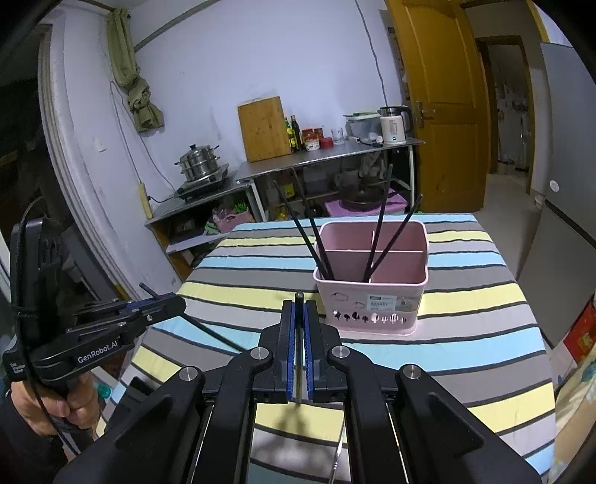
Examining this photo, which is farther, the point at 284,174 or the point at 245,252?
the point at 284,174

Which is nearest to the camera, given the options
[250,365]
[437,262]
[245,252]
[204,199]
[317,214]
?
[250,365]

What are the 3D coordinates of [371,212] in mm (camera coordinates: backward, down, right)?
(-1391, -241, 478)

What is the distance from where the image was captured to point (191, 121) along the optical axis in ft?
4.46

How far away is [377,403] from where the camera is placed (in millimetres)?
53

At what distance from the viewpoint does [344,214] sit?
143.7 cm

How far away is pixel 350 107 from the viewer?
1.42 metres

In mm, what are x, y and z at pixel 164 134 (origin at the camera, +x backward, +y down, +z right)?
(-1359, -873, -996)

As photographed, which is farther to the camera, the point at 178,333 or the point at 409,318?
the point at 178,333

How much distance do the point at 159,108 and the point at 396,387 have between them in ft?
6.35

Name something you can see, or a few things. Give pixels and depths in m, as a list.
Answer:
- cutting board (265, 129): 1.422 m
- kettle (393, 125): 1.115 m

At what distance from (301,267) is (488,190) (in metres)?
2.69

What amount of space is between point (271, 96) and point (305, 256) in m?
1.39

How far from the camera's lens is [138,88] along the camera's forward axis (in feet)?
3.31

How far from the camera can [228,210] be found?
1335mm

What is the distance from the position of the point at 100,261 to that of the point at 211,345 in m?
1.13

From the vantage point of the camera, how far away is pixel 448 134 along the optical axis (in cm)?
123.5

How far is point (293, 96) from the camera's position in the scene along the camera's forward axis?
1358 mm
